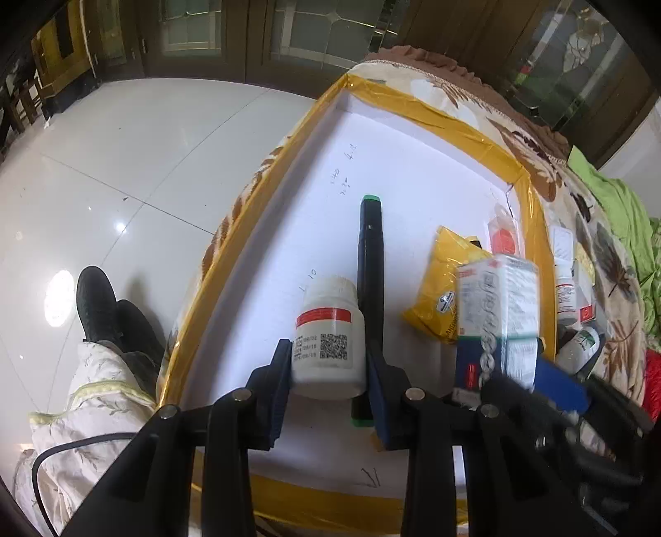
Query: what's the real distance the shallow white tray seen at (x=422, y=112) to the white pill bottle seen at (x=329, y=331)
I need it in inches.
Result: 9.0 inches.
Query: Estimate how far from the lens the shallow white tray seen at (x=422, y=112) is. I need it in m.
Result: 0.200 meters.
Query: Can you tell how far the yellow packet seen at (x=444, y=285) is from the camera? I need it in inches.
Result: 5.7 inches.
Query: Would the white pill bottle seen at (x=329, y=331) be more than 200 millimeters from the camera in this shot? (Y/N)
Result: N.
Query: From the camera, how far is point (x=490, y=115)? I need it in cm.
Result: 31.7 centimeters.
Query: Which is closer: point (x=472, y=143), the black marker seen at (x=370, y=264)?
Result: The black marker seen at (x=370, y=264).
